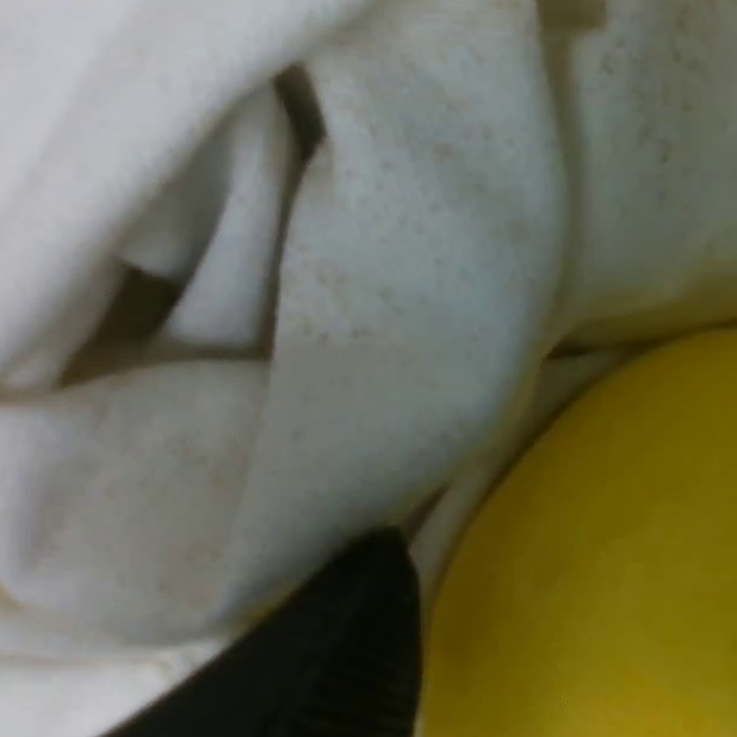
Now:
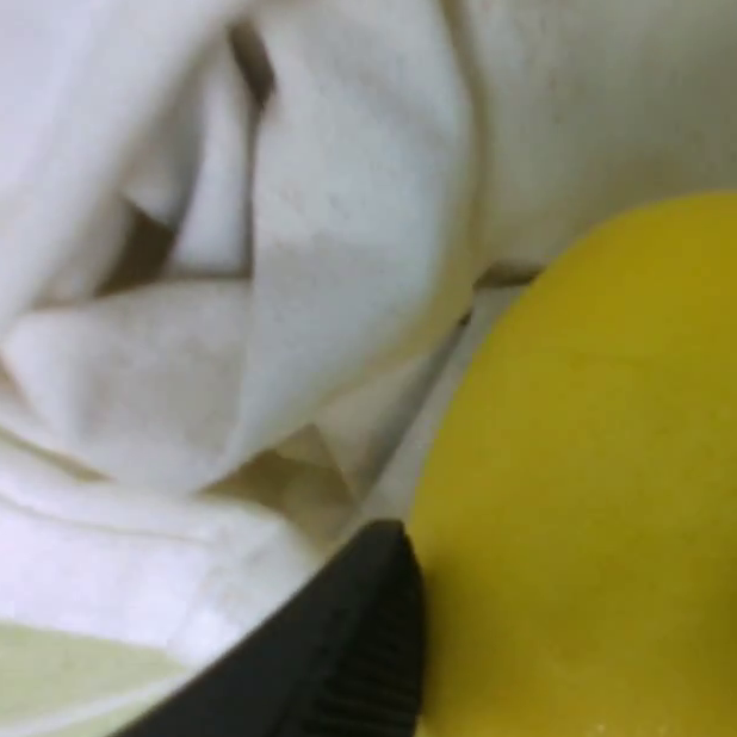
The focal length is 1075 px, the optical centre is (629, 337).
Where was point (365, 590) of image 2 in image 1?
on the gripper
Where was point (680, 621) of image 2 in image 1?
out of view
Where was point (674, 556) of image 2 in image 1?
out of view
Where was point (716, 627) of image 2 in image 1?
out of view
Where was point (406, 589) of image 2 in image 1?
on the gripper
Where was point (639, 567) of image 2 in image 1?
out of view
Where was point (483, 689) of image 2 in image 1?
out of view
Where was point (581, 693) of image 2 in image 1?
out of view
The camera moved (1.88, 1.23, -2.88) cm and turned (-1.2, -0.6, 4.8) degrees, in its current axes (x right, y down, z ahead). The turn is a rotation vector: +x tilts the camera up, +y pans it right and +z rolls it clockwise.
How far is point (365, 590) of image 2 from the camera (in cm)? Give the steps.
Same point in image 1: it moves with the camera, so can't triangulate
Depth by eye ≈ 9.8 cm
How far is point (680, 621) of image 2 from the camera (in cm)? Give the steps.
Same point in image 1: out of view, so can't triangulate
Depth by eye ≈ 10.7 cm
